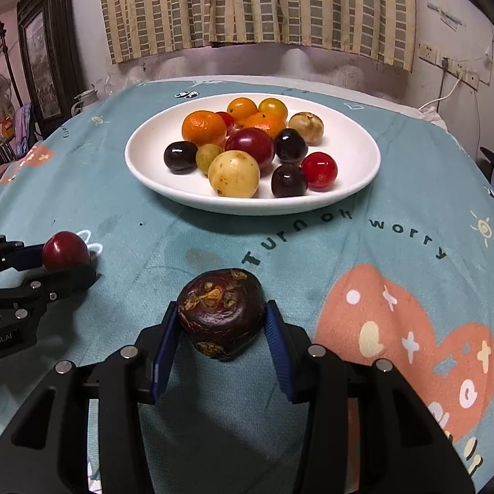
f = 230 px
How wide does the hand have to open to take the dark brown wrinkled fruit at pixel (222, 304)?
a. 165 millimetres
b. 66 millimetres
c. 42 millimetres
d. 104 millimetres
c
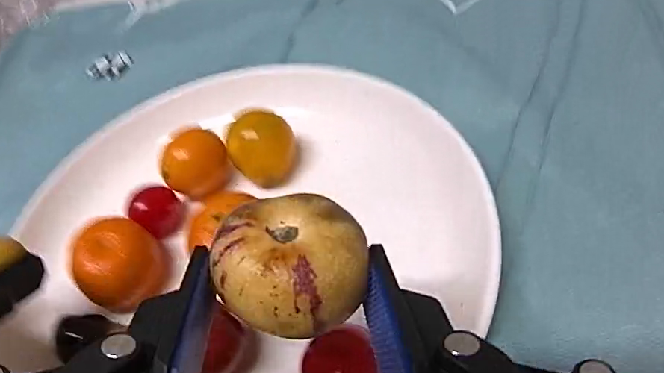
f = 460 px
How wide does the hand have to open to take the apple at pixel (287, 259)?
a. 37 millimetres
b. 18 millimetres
a
